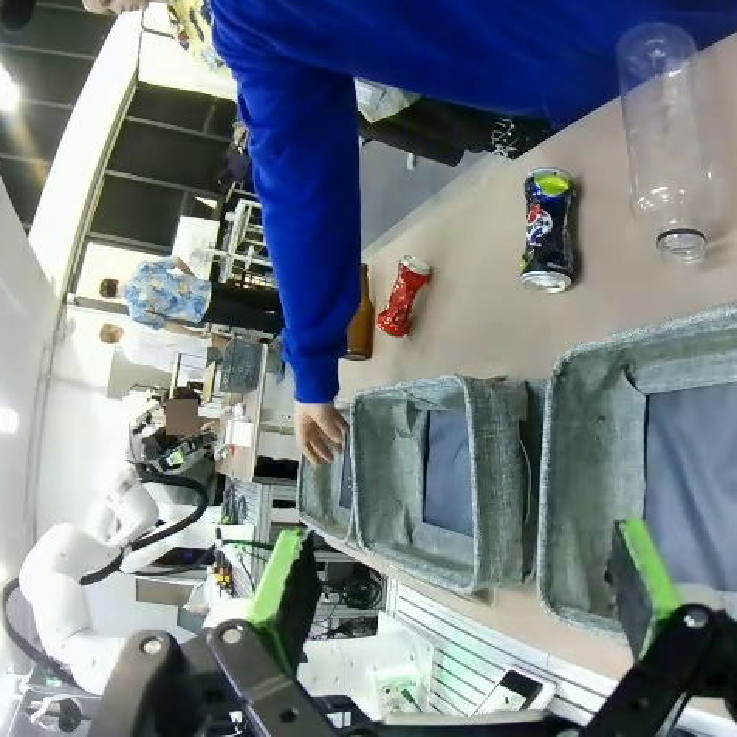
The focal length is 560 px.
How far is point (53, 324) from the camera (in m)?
4.858
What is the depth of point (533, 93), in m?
0.580
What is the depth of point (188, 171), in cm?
588.3
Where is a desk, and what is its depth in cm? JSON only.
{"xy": [607, 302], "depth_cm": 53.3}
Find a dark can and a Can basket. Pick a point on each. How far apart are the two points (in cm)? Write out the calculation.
Dark can: at (548, 228), depth: about 56.5 cm
Can basket: at (731, 330), depth: about 35.2 cm
Gap in the image plane: about 15.3 cm
Depth gap = 56.5 - 35.2 = 21.3 cm
Distance = sqrt(gap in the image plane^2 + depth gap^2) = sqrt(15.3^2 + 21.3^2) = 26.2 cm
